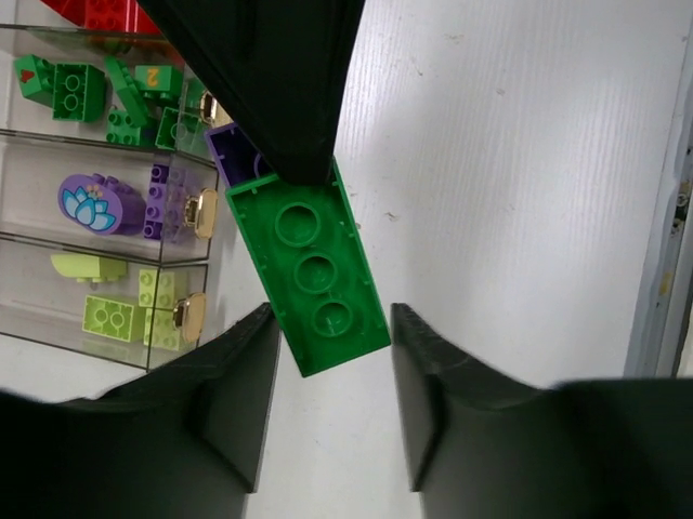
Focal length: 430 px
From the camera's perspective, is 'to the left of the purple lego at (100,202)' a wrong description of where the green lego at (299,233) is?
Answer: yes
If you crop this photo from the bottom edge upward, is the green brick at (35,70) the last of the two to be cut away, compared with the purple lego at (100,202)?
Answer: yes
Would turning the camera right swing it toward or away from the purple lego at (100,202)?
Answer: away from
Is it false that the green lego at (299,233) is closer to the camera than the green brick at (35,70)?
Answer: no
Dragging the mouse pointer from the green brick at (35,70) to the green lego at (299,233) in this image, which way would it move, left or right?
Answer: right
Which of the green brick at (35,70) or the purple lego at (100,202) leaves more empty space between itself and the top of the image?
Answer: the purple lego
